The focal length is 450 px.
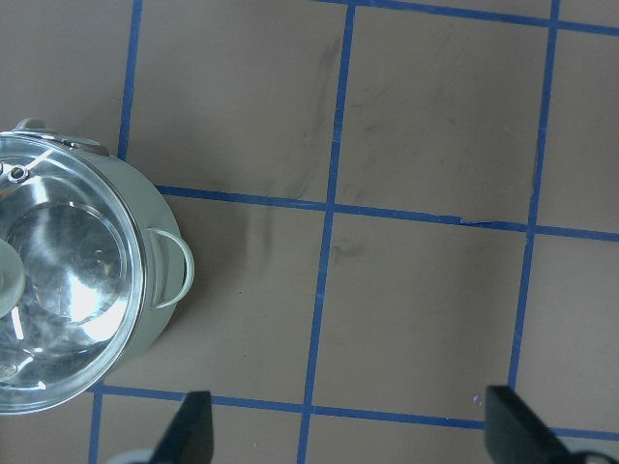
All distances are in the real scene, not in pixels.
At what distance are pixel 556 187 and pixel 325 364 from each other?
34.1cm

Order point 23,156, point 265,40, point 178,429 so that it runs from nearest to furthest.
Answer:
point 178,429 < point 23,156 < point 265,40

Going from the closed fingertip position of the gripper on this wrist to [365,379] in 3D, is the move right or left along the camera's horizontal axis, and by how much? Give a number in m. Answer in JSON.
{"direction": "right", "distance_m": 0.048}

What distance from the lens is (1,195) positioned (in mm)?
430

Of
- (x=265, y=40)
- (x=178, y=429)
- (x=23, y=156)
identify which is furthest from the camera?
(x=265, y=40)

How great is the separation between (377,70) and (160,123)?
0.840ft

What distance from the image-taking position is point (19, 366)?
1.365 ft

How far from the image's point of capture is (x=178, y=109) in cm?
51.0

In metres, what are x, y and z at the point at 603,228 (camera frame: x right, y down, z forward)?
(0.339, 0.000, 0.525)

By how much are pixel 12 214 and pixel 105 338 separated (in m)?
0.160

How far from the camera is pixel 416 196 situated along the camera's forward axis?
1.702 ft

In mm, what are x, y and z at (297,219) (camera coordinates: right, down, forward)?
(-21, -11, 517)

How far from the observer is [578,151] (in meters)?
0.521

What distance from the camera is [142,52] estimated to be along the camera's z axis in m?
0.507

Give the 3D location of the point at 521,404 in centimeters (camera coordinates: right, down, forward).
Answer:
(6.0, 5.1, 12.9)

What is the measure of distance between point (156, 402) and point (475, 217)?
43.1cm

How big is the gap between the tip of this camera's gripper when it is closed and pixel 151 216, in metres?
0.310

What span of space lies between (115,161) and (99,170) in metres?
0.048

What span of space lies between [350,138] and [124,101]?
26.1cm

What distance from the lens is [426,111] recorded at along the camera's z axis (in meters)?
0.515

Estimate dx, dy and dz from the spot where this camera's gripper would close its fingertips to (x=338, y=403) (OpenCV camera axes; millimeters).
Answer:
(16, 146, 366)

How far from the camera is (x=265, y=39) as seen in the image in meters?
0.509

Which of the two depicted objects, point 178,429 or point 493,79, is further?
point 493,79

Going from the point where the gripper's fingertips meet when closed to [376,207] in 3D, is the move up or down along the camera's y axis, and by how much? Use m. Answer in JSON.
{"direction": "up", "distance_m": 0.085}

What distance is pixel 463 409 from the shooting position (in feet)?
1.734

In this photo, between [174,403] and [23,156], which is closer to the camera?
[23,156]

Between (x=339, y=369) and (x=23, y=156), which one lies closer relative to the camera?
(x=23, y=156)
